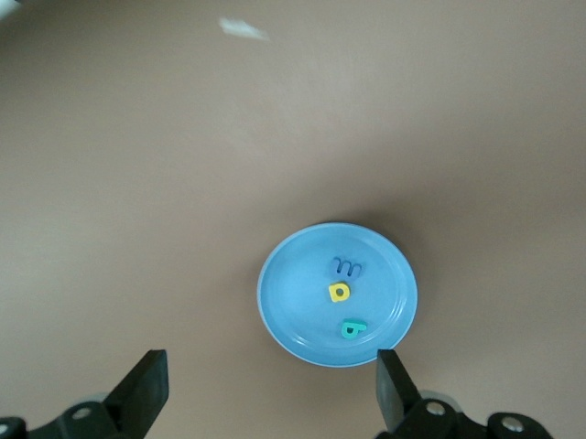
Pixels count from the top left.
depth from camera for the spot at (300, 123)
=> Roughly 0.415 m
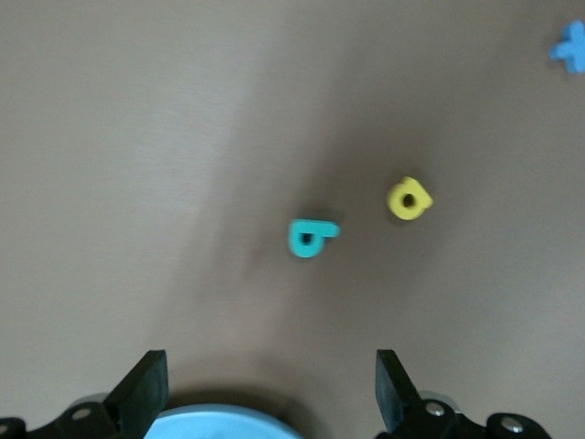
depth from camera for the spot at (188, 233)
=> Roughly 0.242 m
